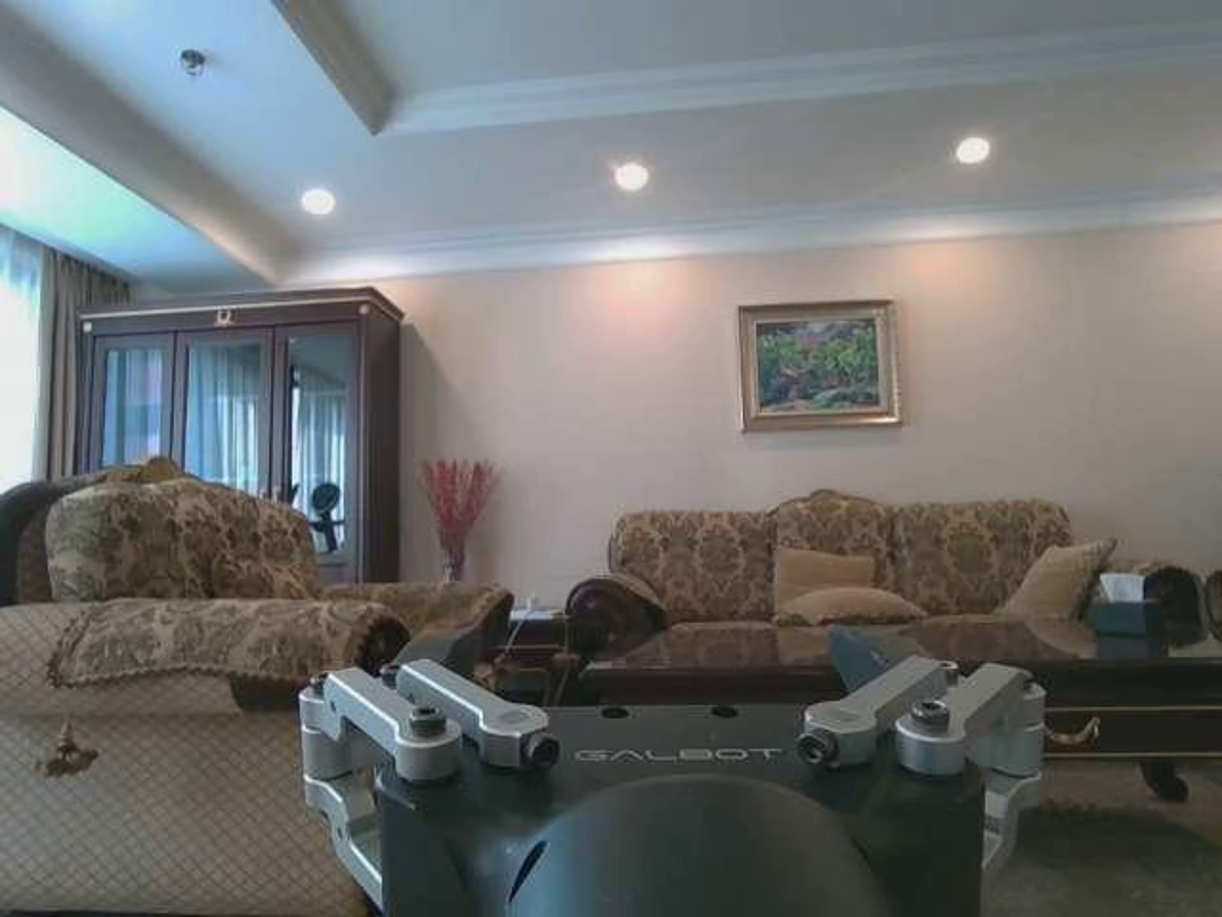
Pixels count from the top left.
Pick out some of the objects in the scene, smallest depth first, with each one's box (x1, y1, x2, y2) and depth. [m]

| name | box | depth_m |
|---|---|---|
| brown floral sofa | [0, 470, 512, 917] | 1.451 |
| blue tissue box | [1086, 600, 1163, 636] | 1.919 |
| beige cushion | [773, 586, 926, 627] | 2.826 |
| beige cushion | [1001, 539, 1117, 621] | 2.916 |
| beige cushion | [773, 546, 874, 609] | 3.326 |
| brown floral sofa | [567, 491, 1094, 667] | 3.426 |
| dark wooden cabinet | [76, 288, 403, 581] | 3.698 |
| glass vase | [443, 544, 466, 583] | 3.725 |
| framed painting | [739, 300, 901, 432] | 3.830 |
| grey curtain | [34, 248, 130, 480] | 3.872 |

